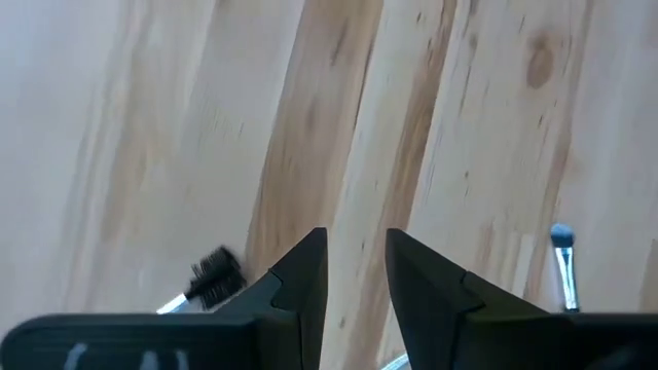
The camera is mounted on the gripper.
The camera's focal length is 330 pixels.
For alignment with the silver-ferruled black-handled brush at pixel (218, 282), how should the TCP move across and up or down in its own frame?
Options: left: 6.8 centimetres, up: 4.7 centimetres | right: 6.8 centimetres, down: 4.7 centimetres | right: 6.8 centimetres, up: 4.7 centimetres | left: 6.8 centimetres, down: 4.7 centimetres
left: 6.8 centimetres, down: 4.7 centimetres
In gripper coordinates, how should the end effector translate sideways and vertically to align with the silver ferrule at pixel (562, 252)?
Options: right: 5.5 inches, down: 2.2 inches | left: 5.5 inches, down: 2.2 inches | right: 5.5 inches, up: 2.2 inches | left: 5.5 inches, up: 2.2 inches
right: 5.5 inches, down: 2.2 inches
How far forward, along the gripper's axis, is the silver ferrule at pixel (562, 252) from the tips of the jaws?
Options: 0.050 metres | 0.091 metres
0.091 metres
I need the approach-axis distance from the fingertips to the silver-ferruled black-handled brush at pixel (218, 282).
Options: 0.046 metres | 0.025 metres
0.046 metres
